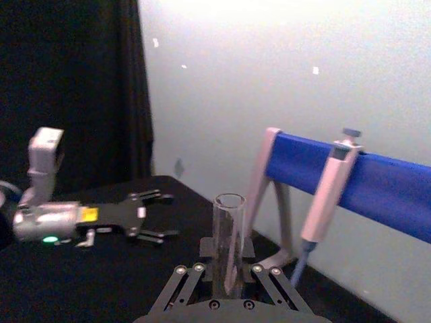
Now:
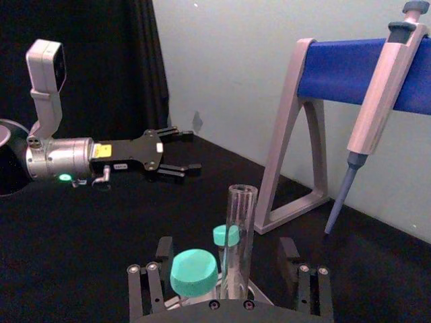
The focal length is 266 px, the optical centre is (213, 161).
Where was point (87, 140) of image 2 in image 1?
[74, 204]
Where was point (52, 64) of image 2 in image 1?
[52, 153]
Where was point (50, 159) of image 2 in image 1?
[39, 223]
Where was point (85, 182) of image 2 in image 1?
[69, 240]
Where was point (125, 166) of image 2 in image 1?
[108, 230]
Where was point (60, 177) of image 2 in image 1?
[46, 239]
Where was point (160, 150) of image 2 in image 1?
[142, 215]
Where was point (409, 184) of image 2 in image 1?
[360, 253]
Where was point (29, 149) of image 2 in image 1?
[20, 214]
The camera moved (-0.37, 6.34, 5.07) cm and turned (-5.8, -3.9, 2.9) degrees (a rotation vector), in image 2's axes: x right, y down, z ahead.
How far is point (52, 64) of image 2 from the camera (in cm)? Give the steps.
In image 1: (52, 153)
Lens distortion: small
Without the rotation = (52, 153) rotated by (5.8, 3.9, -2.9) degrees = (74, 134)
Disparity in y = 134 - 64 = 70 px
Pixels from centre = 134 - 161 = -27 px
Depth = (focal length × move down - pixels from centre × move ahead) / disparity = (266 × 6.34 - (-27) × 5.07) / 70 = (1686.44 - (-136.89)) / 70 = 1823.33 / 70 = 26.0 cm
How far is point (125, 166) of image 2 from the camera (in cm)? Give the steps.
In image 1: (108, 230)
Lens distortion: small
Without the rotation = (108, 230) rotated by (5.8, 3.9, -2.9) degrees = (133, 205)
Disparity in y = 205 - 166 = 39 px
Pixels from centre = 205 - 161 = 44 px
Depth = (focal length × move down - pixels from centre × move ahead) / disparity = (266 × 6.34 - 44 × 5.07) / 39 = (1686.44 - 223.08) / 39 = 1463.36 / 39 = 37.5 cm
